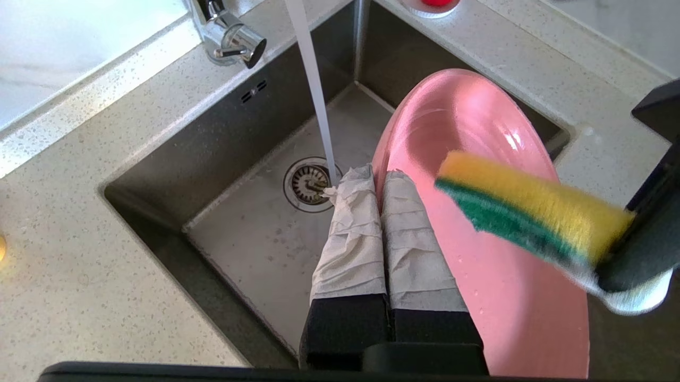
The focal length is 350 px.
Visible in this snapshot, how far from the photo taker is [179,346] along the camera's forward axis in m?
0.34

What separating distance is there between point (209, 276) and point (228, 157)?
18.9 centimetres

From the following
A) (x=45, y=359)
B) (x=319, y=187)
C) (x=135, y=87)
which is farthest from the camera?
(x=319, y=187)

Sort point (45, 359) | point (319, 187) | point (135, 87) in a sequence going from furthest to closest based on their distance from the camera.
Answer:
point (319, 187)
point (135, 87)
point (45, 359)

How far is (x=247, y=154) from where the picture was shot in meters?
0.59

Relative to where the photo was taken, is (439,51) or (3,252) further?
(439,51)

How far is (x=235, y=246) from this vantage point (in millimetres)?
564

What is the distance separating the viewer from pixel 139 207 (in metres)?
0.47

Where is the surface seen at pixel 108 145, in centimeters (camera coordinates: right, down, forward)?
(-28.7, -5.8, 42.2)

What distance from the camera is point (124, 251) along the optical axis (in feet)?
1.23

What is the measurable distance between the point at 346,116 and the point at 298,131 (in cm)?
10.0

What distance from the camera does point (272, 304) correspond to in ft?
1.74

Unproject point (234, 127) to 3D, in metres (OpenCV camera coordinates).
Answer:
(-0.162, -0.099, 0.522)

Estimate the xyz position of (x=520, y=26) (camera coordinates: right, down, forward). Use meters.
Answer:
(0.278, -0.255, 0.525)

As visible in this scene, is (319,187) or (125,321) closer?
(125,321)

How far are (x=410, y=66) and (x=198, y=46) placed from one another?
329mm

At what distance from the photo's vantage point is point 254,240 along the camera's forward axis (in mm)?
571

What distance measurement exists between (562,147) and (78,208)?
0.61 meters

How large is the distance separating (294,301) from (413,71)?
42.1 centimetres

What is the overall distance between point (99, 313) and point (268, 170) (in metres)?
0.35

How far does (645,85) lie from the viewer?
0.47m

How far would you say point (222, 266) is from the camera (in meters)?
0.55

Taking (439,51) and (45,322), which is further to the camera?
(439,51)
